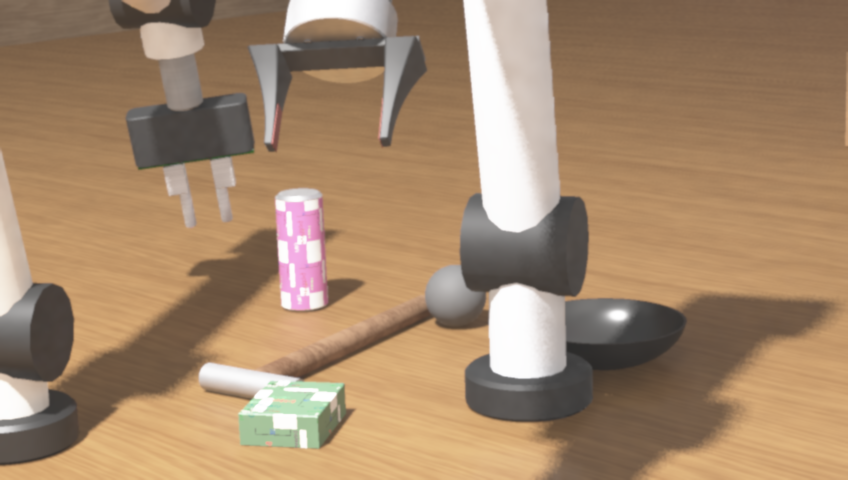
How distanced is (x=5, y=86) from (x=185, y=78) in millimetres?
2169

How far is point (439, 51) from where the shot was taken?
419.8 cm

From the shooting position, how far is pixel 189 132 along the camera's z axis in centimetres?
182.1

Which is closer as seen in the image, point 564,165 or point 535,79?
point 535,79

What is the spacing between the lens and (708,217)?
7.254ft

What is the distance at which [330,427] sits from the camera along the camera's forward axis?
143.0cm

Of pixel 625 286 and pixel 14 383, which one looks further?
pixel 625 286

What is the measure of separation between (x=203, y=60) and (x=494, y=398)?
2888 millimetres

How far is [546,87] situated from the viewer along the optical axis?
137.8 centimetres

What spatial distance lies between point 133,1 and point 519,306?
556 mm

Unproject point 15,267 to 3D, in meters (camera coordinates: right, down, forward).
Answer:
(-0.347, 0.023, 1.364)

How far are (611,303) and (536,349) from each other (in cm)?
25.0

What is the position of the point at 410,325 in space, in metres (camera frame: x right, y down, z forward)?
(-0.015, 0.093, 1.754)

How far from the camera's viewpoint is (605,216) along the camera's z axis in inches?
88.19

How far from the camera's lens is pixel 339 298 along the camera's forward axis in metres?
1.872

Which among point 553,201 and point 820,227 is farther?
point 820,227

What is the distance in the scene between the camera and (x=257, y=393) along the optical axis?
4.967ft
